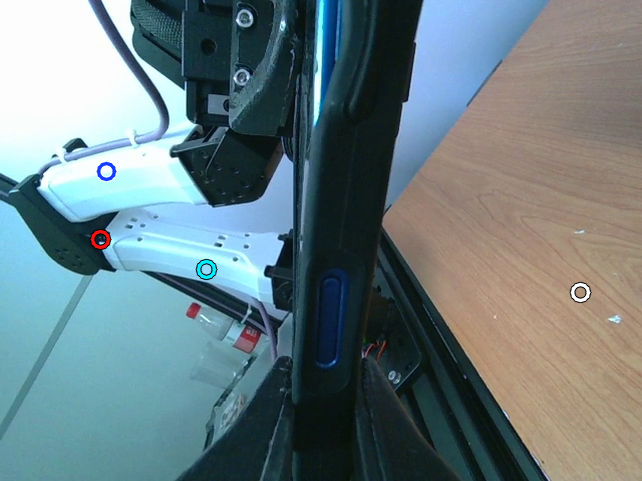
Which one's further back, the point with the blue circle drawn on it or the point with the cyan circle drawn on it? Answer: the point with the cyan circle drawn on it
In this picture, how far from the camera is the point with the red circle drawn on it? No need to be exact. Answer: 41 cm
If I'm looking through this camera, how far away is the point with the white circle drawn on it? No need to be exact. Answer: 27 cm
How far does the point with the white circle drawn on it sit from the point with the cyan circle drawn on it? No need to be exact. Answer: 33 cm
